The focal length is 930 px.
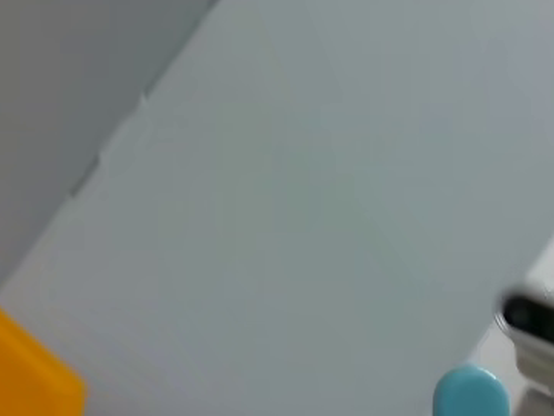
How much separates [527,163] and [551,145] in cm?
2.9

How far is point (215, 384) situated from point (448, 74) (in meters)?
0.364

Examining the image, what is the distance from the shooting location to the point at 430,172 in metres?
0.886

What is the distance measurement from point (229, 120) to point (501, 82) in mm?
258

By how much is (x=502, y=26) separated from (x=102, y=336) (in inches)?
18.64

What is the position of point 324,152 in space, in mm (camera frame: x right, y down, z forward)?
(45, -52, 877)

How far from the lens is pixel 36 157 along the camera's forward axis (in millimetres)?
758

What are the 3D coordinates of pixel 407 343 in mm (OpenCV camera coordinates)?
(122, 127, 890)

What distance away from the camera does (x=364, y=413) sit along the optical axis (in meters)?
0.889

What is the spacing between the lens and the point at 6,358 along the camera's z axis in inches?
19.10

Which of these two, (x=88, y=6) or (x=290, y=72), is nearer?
(x=88, y=6)

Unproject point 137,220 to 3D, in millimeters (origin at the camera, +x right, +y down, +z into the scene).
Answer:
(-130, 12, 868)

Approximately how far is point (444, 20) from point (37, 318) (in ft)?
1.541

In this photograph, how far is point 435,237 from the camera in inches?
34.97

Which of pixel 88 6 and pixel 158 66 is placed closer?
pixel 88 6

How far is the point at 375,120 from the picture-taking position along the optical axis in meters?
0.879

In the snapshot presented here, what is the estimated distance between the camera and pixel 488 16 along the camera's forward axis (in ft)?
2.888

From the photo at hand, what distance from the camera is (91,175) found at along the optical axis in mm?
865

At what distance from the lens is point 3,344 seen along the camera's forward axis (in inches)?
19.17

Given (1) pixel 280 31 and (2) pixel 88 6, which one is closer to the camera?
(2) pixel 88 6

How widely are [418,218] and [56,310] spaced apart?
349mm
